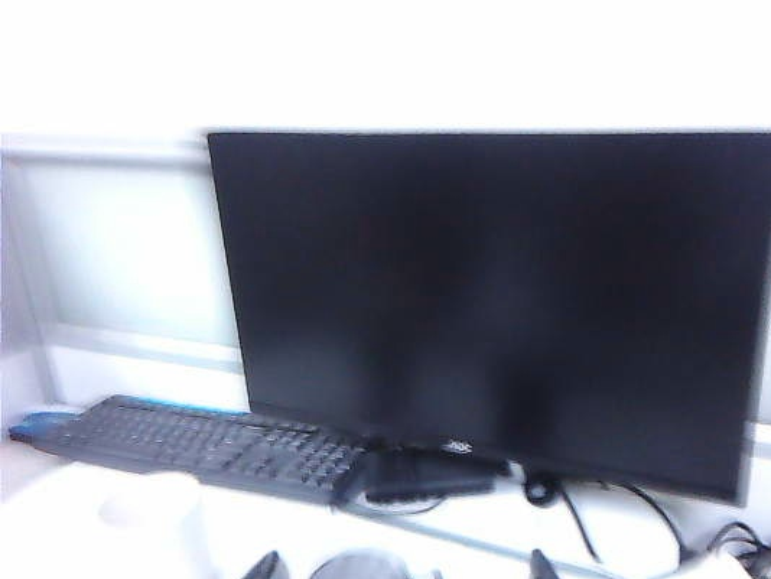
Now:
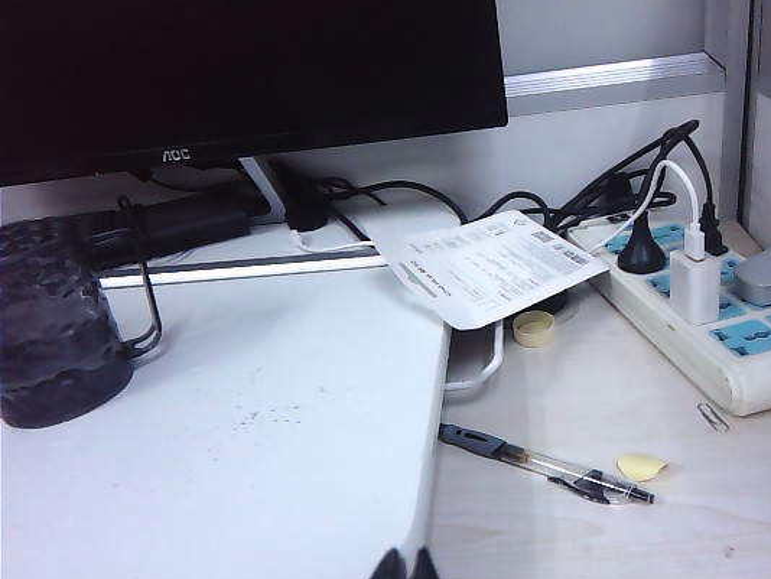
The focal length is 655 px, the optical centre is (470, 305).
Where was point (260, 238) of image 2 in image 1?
[502, 501]
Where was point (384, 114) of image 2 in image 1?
[635, 470]
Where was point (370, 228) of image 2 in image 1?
[595, 528]
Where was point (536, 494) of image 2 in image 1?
out of view
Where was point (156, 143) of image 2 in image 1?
[446, 435]
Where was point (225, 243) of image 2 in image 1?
[473, 496]
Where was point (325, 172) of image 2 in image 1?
hidden
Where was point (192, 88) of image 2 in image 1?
[486, 410]
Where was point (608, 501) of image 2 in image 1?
out of view
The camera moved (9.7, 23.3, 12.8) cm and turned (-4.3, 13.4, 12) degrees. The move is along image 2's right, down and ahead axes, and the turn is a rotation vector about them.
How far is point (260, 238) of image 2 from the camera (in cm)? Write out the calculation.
Same point in image 1: (502, 501)
Lens distortion: small
Without the rotation = (502, 501) rotated by (4.3, -13.4, -12) degrees = (384, 455)
Parallax in y = 455 - 238 = 217 px
Pixels from centre = 455 - 305 = 150 px
Depth = (focal length * move down - pixels from centre * move ahead) / parallax = (655 * 23.3 - 150 * 12.8) / 217 = (15261.5 - 1920) / 217 = 13341.5 / 217 = 61.5 cm
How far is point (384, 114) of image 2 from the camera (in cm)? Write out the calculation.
Same point in image 1: (635, 470)
Lens distortion: small
Without the rotation = (635, 470) rotated by (4.3, -13.4, -12) degrees = (502, 394)
Parallax in y = 394 - 114 = 280 px
Pixels from centre = 394 - 305 = 89 px
Depth = (focal length * move down - pixels from centre * move ahead) / parallax = (655 * 23.3 - 89 * 12.8) / 280 = (15261.5 - 1139.2) / 280 = 14122.3 / 280 = 50.4 cm
